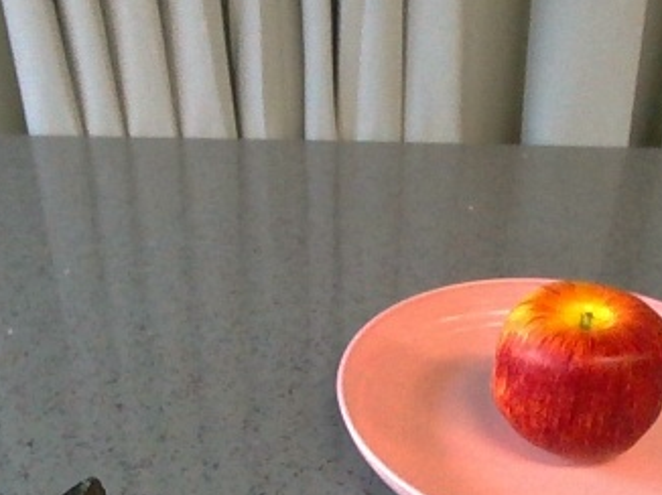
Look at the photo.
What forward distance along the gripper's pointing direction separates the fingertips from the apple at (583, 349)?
About 18.0 centimetres, forward only.
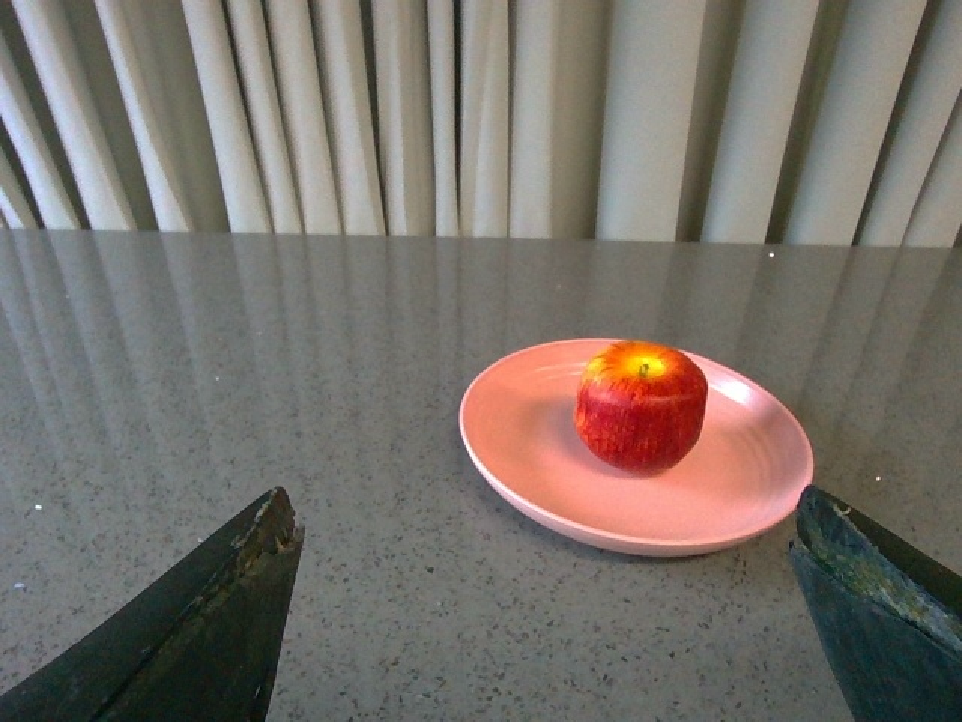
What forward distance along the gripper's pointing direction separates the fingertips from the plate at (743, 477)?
About 18.2 centimetres, forward only.
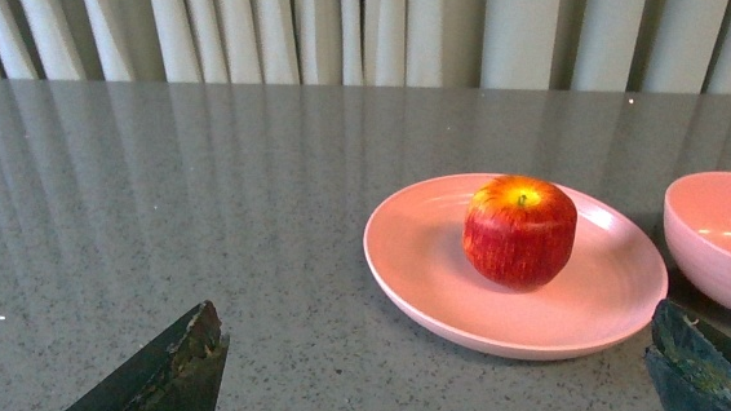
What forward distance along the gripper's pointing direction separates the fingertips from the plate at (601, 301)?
About 17.5 centimetres, forward only.
